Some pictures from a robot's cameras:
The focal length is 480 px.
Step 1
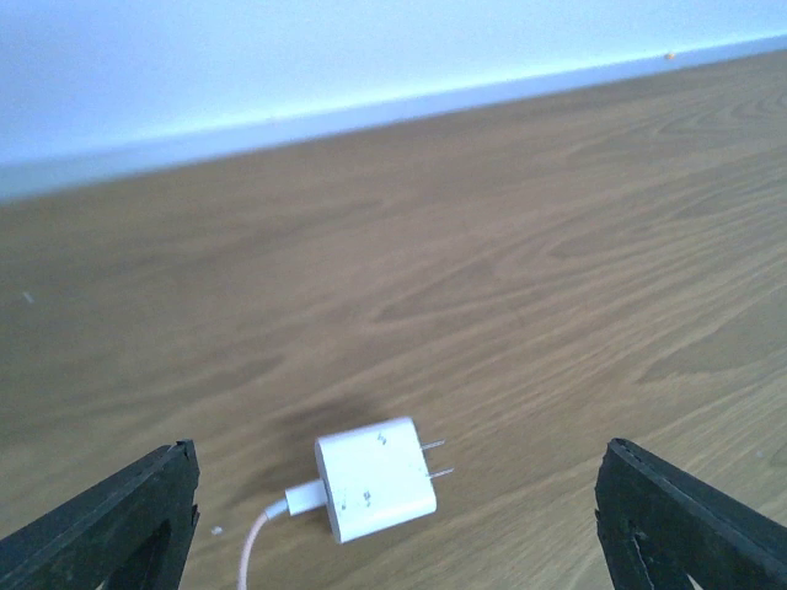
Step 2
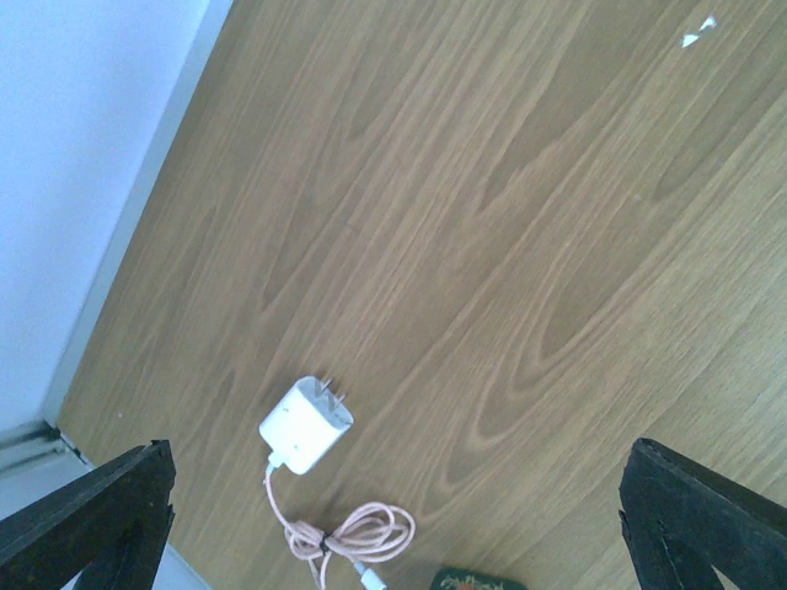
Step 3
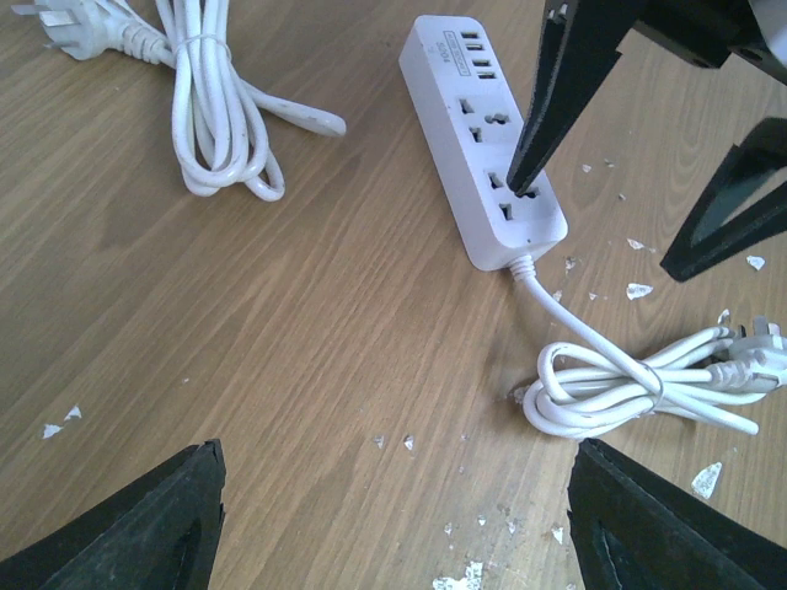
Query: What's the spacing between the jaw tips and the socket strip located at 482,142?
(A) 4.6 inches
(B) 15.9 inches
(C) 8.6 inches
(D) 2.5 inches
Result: C
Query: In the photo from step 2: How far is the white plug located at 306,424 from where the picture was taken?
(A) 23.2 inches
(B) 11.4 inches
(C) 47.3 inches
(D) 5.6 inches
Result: B
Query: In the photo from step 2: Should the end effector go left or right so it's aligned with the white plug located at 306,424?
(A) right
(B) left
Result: B
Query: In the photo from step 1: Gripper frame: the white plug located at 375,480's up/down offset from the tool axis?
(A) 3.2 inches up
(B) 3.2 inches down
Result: B
